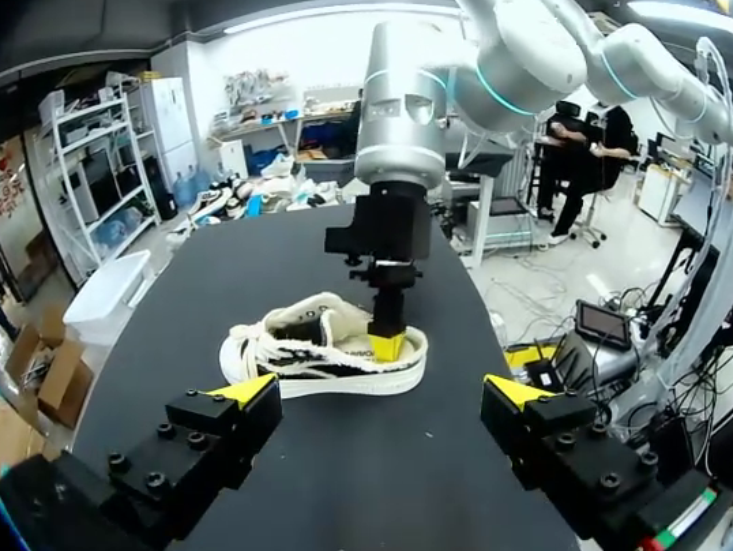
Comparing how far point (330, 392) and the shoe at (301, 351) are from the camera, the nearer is the shoe at (301, 351).
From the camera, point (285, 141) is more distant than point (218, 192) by 260.2cm.
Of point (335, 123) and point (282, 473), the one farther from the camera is point (335, 123).
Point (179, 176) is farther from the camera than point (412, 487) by 295.8cm.
